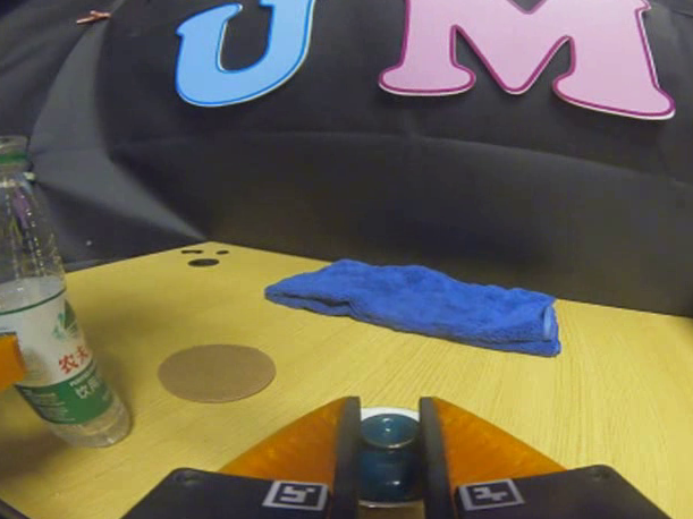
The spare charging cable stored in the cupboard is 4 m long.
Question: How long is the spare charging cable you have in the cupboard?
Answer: 4 m

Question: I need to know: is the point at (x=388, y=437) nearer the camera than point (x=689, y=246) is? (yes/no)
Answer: yes

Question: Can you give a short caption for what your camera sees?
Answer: Robot gripper over a tabletop workspace

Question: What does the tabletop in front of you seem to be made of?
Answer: It seems to be made of light-coloured wood or a wood-look laminate.

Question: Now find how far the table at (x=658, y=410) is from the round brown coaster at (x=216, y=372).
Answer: approximately 15.2 inches

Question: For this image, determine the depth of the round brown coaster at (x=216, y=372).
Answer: approximately 11.1 inches

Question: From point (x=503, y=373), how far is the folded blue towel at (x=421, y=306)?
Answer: approximately 6.1 inches

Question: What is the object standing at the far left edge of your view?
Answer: It is a clear bottle with a white and green label.

